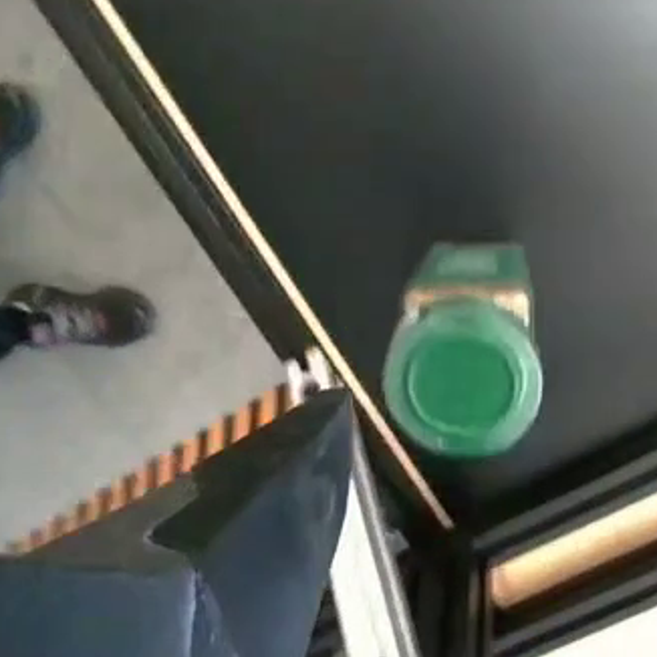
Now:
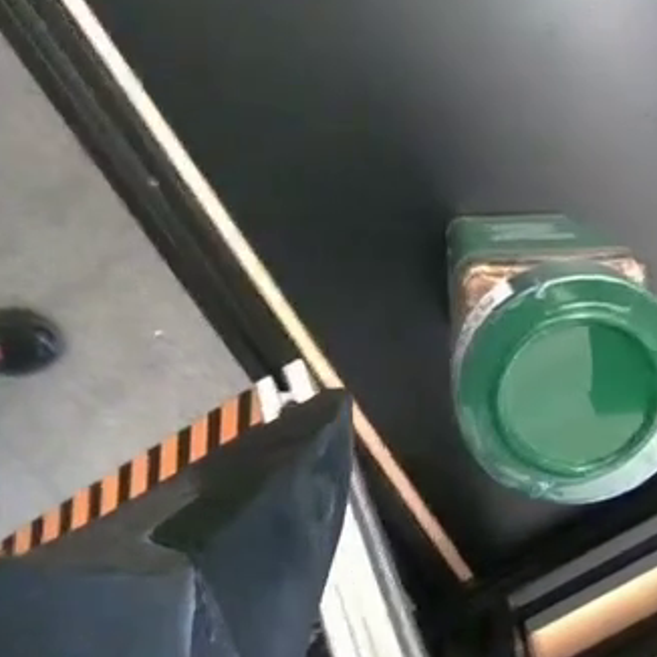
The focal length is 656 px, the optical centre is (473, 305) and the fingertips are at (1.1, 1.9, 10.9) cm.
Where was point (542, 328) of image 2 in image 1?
[431, 344]
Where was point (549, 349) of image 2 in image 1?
[436, 358]
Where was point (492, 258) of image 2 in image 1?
[421, 290]
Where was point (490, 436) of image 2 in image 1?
[404, 411]
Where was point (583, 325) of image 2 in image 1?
[460, 343]
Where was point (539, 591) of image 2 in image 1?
[501, 536]
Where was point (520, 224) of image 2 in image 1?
[475, 254]
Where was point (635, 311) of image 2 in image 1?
[499, 334]
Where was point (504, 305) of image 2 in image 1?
[411, 326]
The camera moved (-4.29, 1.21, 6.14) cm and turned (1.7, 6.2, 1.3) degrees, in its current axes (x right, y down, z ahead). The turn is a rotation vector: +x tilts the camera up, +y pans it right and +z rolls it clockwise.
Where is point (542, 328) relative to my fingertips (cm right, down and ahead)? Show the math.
Same point in image 1: (431, 344)
Lens distortion: small
Without the rotation = (431, 344) rotated by (-1.7, -6.2, -1.3) degrees = (360, 366)
Parallax in x = 360 - 542 = -182 px
Pixels from centre = 360 - 473 = -113 px
Depth = (focal length * move right - pixels from centre * move ahead) / parallax = (656 * (-4.29) - (-113) * 6.14) / (-182) = (-2814.24 - (-693.82)) / (-182) = -2120.42 / (-182) = 11.7 cm
Right of the camera = (x - centre x) * depth / focal length = (542 - 473) * 11.7 / 656 = 1.2 cm
Down from the camera = (y - centre y) * depth / focal length = (328 - 305) * 11.7 / 656 = 0.4 cm
Offset = (right, down, depth) - fingertips = (1.2, 0.4, 11.7) - (1.1, 1.9, 10.9) = (0.1, -1.5, 0.8) cm
Between the fingers? maybe
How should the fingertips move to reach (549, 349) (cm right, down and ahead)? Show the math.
Same point in image 1: (436, 358)
Lens distortion: small
Without the rotation = (436, 358) rotated by (-1.7, -6.2, -1.3) degrees = (365, 380)
Parallax in x = 365 - 549 = -184 px
Pixels from centre = 365 - 473 = -108 px
Depth = (focal length * move right - pixels from centre * move ahead) / parallax = (656 * (-4.29) - (-108) * 6.14) / (-184) = (-2814.24 - (-663.12)) / (-184) = -2151.12 / (-184) = 11.7 cm
Right of the camera = (x - centre x) * depth / focal length = (549 - 473) * 11.7 / 656 = 1.4 cm
Down from the camera = (y - centre y) * depth / focal length = (349 - 305) * 11.7 / 656 = 0.8 cm
Offset = (right, down, depth) - fingertips = (1.4, 0.8, 11.7) - (1.1, 1.9, 10.9) = (0.3, -1.1, 0.8) cm
Between the fingers? maybe
